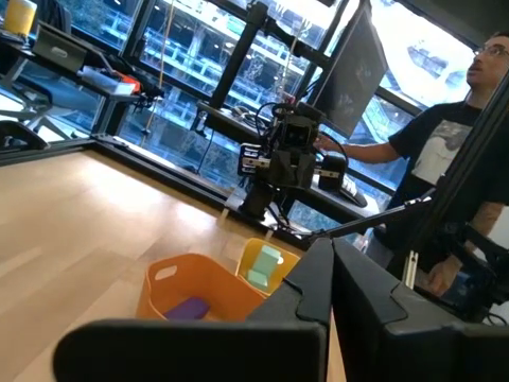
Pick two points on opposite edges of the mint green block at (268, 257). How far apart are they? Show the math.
Actual size ≈ 4.1 cm
Edge pixels: (260, 273), (273, 248)
Size in the image = √((273 - 260)² + (273 - 248)²) = 28 px
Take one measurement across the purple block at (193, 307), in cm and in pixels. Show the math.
Actual size ≈ 4.5 cm
Edge pixels: (169, 309), (209, 307)
Size in the image = √((209 - 169)² + (309 - 307)²) = 40 px
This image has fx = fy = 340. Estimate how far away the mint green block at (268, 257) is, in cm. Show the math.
Distance from the camera = focal length × actual size / size in the image = 340 × 4.1 / 28 = 49.8 cm
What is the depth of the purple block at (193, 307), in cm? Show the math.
Distance from the camera = focal length × actual size / size in the image = 340 × 4.5 / 40 = 38.2 cm
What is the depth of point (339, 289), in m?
0.085
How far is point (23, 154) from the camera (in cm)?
53.6
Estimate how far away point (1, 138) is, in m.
0.547
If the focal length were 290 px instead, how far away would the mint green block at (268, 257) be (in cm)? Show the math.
Distance from the camera = focal length × actual size / size in the image = 290 × 4.1 / 28 = 42.5 cm
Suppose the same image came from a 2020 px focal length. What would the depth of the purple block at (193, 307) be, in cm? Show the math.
Distance from the camera = focal length × actual size / size in the image = 2020 × 4.5 / 40 = 227.2 cm
